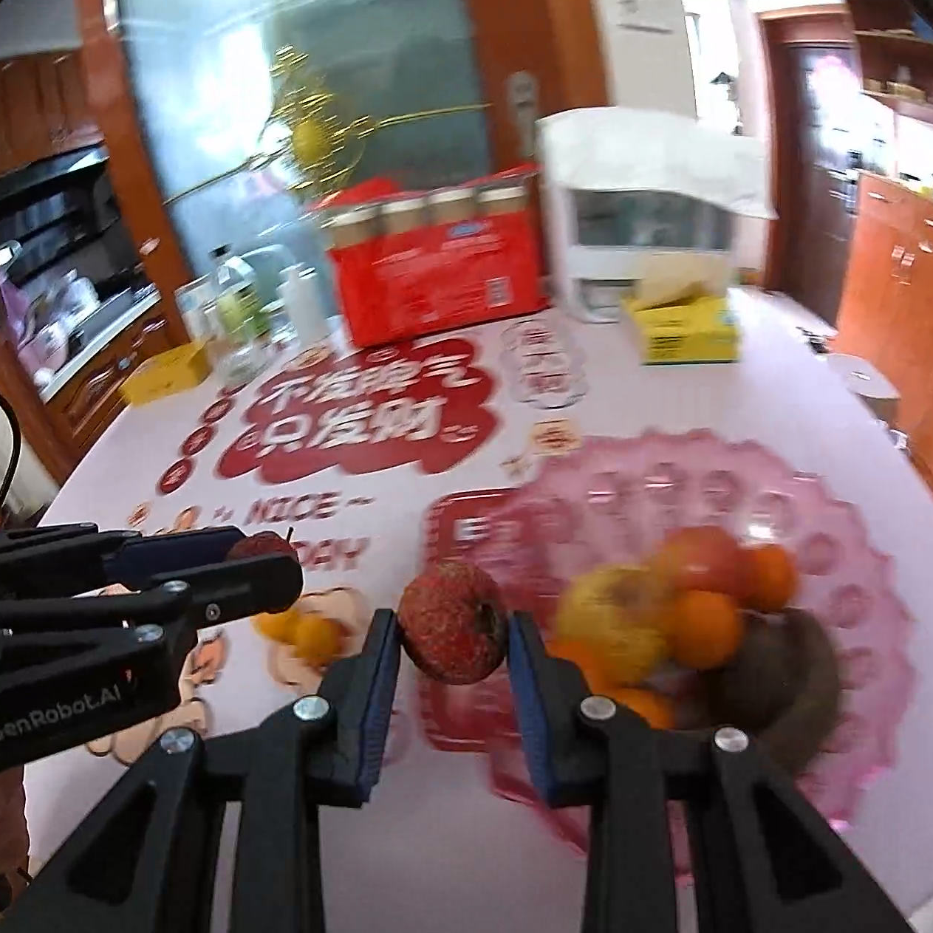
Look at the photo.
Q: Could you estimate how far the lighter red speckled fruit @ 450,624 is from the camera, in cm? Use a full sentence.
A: In this image, the depth of the lighter red speckled fruit @ 450,624 is roughly 11.2 centimeters.
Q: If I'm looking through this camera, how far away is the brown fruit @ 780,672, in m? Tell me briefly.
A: The depth of the brown fruit @ 780,672 is 0.175 meters.
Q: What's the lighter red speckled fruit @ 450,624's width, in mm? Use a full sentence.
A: From the image, the width of the lighter red speckled fruit @ 450,624 is estimated at 28 millimeters.
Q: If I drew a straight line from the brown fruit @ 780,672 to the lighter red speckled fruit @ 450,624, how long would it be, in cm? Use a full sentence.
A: The brown fruit @ 780,672 and the lighter red speckled fruit @ 450,624 sit about 18.8 centimeters from each other.
